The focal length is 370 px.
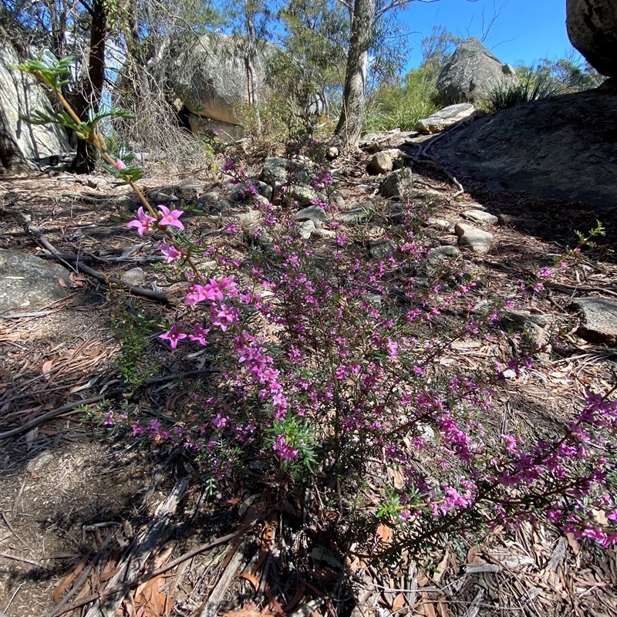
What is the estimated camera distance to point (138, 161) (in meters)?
5.97

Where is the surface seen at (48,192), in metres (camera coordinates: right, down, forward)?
(-3.64, -1.62, 5.23)

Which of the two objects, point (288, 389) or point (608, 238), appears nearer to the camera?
point (288, 389)

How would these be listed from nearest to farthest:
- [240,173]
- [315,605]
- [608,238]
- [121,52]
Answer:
[315,605], [240,173], [608,238], [121,52]

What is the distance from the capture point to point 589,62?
698cm

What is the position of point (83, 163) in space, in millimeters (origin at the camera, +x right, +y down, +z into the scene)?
(-3962, -2562, 6598)

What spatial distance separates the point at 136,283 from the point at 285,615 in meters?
2.64

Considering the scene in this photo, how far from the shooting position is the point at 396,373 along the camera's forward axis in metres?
1.65

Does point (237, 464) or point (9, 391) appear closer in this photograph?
point (237, 464)

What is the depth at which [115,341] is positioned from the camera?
2.64m

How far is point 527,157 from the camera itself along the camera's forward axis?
249 inches

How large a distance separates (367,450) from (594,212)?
5.03 m

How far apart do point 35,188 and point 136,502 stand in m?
5.45

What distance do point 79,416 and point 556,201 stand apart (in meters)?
6.14

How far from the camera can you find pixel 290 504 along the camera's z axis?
178 centimetres

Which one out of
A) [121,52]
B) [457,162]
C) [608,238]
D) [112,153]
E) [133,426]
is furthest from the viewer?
[457,162]

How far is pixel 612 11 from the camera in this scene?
5973 mm

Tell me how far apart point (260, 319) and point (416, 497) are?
125 centimetres

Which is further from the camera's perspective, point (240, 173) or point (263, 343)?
point (240, 173)

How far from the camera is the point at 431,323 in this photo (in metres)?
2.81

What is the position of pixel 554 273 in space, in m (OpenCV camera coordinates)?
(2.40, -0.34, 3.65)

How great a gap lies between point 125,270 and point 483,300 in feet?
10.5

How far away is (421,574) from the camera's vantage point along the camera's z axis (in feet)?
5.39
